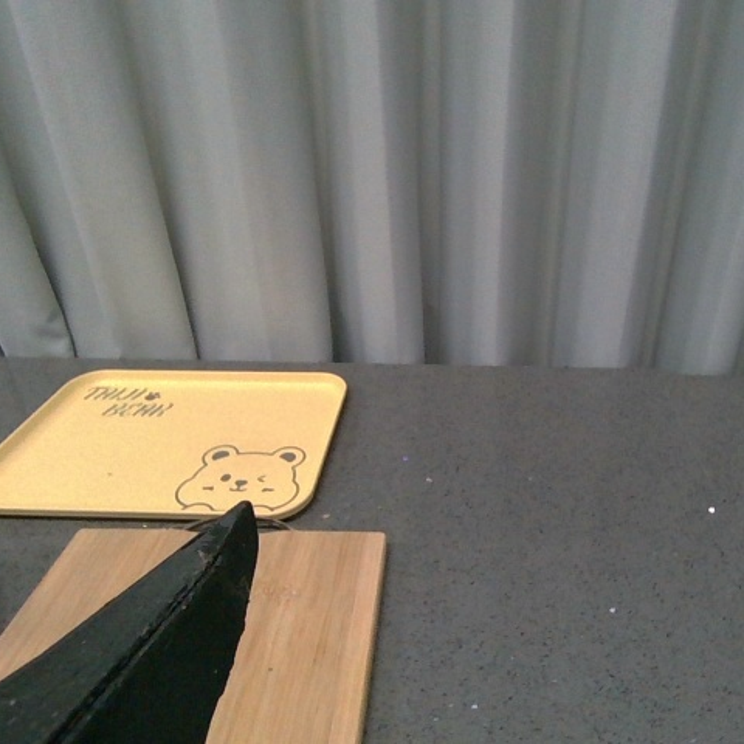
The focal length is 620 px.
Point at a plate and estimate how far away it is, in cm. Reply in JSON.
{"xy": [127, 442], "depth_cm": 60.0}
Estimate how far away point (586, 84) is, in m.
0.609
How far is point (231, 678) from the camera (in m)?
0.368
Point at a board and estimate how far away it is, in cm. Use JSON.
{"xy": [296, 688], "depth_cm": 36.2}
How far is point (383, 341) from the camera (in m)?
0.740
